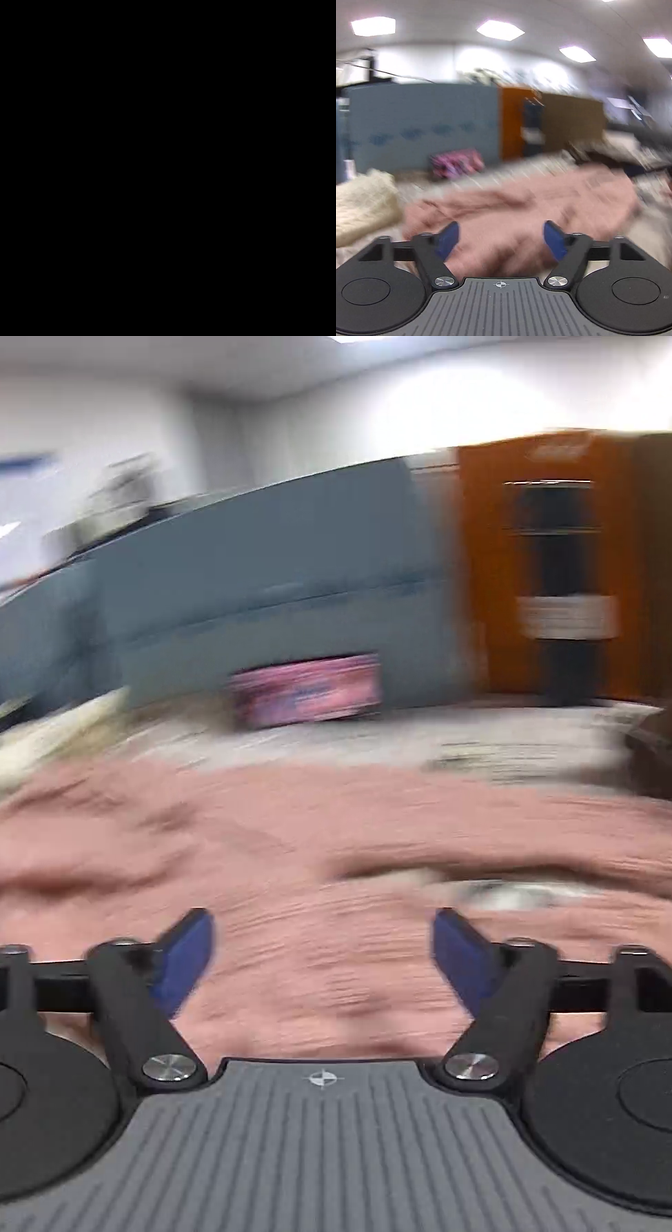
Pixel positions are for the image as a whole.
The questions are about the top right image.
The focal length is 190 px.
- Do you think the pink box at [457, 163] or the pink garment at [522, 207] is closer to the camera?
- the pink garment
- What's nearer the camera in this picture, the spot at pixel [559, 28] or the cream knit sweater at [344, 207]?
- the cream knit sweater at [344, 207]
- Please compare the spot at pixel [370, 131] and the spot at pixel [602, 80] and say which is nearer to the camera.
- the spot at pixel [370, 131]
- Let me know the depth of the spot at pixel [387, 194].
- 11 inches
